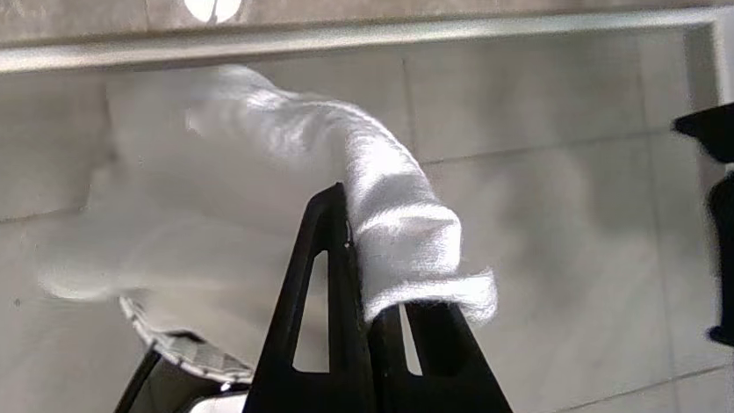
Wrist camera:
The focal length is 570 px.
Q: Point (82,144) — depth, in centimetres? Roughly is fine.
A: 100
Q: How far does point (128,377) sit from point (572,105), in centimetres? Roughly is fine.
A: 111
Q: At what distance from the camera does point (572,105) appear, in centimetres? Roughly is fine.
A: 134
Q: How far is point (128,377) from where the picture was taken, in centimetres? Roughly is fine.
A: 107
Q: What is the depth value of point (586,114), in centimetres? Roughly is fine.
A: 136
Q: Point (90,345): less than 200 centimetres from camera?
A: yes
